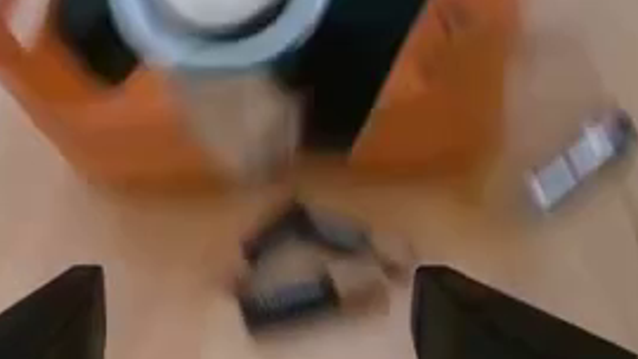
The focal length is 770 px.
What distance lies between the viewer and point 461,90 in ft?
0.86

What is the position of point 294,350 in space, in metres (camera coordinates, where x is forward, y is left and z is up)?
(0.250, 0.009, -0.055)

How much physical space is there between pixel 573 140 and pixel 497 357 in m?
0.22

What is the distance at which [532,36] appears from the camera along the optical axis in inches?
13.10

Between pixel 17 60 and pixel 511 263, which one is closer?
pixel 511 263

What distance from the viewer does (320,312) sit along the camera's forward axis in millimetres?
258

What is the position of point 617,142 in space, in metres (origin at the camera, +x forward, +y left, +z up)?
(0.285, -0.103, 0.013)

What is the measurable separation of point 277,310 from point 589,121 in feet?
0.44

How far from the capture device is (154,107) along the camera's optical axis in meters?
0.26

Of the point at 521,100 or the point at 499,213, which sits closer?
the point at 499,213

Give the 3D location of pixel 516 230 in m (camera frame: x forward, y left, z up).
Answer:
(0.268, -0.065, -0.017)

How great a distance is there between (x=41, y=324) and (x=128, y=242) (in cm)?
21.8

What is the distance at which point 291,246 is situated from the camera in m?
0.28

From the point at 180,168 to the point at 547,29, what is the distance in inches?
6.47

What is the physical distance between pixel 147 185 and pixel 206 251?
43 mm

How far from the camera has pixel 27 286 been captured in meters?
0.29

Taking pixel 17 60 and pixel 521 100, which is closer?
pixel 17 60

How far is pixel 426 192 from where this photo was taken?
0.29 meters

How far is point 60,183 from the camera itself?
1.057 ft

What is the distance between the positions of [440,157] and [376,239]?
4.1 cm

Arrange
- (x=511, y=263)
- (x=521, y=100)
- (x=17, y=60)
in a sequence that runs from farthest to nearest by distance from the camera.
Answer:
(x=521, y=100) → (x=17, y=60) → (x=511, y=263)

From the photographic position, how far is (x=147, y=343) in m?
0.26

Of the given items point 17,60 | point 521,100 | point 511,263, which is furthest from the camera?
point 521,100
